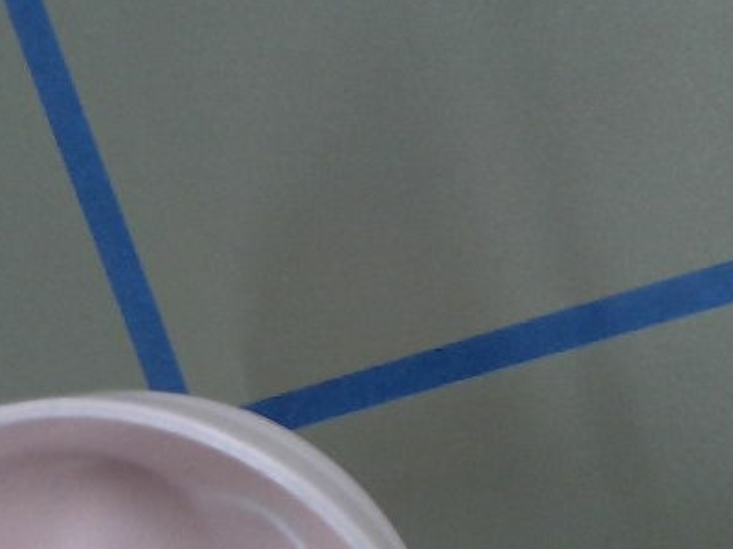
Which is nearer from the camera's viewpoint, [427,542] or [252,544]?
[252,544]

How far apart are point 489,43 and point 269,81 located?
2.16 inches

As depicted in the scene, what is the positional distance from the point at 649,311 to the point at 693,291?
0.037ft

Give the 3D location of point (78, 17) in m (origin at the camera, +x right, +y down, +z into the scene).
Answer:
(-0.074, -0.066, 0.215)

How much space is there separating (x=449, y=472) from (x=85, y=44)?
5.67 inches

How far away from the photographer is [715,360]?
20.5 cm

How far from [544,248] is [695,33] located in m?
0.061

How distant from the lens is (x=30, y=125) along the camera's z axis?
8.69 inches

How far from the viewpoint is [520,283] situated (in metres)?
0.208

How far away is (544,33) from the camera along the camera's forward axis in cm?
19.9

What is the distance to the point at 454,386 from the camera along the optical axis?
0.705ft

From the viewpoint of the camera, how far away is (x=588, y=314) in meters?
0.207

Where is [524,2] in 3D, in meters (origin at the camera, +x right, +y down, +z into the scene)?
(0.037, -0.065, 0.199)

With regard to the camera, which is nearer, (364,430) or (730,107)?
(730,107)

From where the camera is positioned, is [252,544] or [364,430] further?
[364,430]

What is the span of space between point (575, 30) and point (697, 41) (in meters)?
0.028

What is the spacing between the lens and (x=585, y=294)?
0.676 feet

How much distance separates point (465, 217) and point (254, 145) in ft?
0.183

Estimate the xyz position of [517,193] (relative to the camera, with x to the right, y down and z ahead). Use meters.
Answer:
(0.037, -0.020, 0.205)

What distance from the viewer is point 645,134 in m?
0.199

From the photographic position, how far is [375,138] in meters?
0.208
